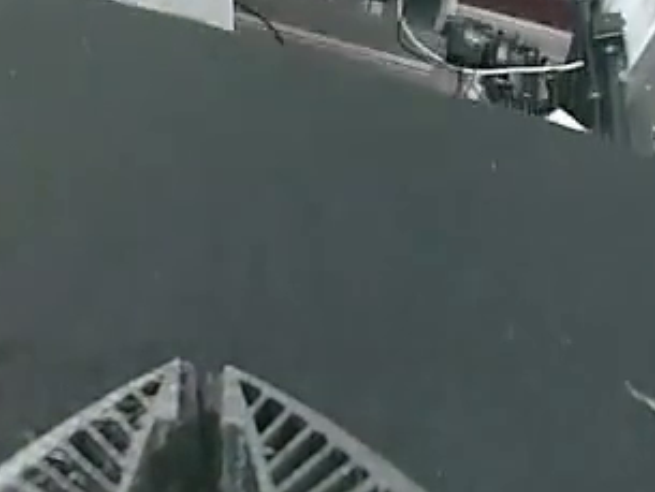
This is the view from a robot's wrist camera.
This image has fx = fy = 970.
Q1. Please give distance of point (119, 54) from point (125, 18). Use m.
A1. As the crow flies, point (119, 54) to point (125, 18) is 0.029 m.

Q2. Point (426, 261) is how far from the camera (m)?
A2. In camera coordinates, point (426, 261) has a depth of 0.453 m.

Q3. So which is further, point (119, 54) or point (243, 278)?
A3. Comparing how far point (119, 54) and point (243, 278) are from the camera, the farther is point (119, 54).

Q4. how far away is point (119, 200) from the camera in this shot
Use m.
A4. Measured from the camera, point (119, 200) is 0.439 m away.

